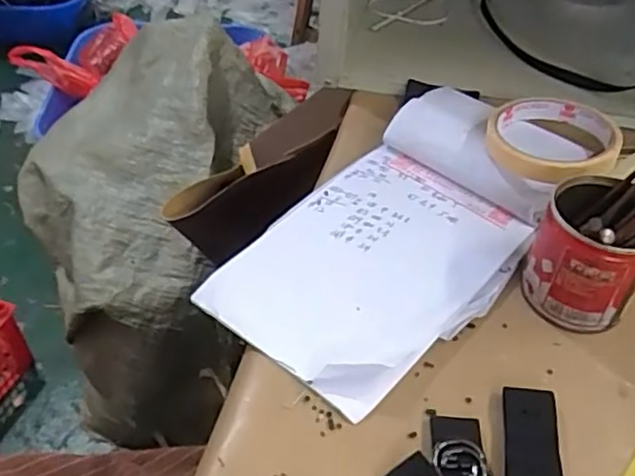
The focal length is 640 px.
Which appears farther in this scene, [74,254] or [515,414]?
[74,254]

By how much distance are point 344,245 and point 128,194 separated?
564 mm

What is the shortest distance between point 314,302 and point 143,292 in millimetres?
496

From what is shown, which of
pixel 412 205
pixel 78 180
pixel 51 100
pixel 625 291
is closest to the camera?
pixel 625 291

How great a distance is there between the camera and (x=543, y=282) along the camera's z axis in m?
0.374

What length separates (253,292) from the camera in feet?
1.275

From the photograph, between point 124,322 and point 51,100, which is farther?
point 51,100

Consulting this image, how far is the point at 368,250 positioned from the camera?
1.349 feet

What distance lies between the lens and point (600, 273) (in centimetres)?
34.6

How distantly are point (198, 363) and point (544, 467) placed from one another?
0.593m

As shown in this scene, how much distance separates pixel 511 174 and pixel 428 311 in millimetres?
124

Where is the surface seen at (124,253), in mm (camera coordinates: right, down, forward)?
(-255, 20, 856)

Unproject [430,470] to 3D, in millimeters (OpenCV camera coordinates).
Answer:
(54, 110, 304)

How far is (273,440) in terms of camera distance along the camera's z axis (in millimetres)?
318

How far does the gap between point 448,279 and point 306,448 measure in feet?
0.455

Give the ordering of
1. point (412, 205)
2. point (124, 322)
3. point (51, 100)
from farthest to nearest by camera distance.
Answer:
point (51, 100) → point (124, 322) → point (412, 205)

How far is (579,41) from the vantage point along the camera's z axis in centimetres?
65.5

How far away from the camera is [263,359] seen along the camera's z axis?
0.352 metres

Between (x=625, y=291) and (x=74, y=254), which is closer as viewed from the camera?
(x=625, y=291)

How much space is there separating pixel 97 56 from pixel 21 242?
1.791ft

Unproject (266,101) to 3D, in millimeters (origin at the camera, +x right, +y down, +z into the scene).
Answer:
(-79, -214, 1010)

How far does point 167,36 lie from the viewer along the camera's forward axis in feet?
3.359

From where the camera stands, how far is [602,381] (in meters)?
0.353
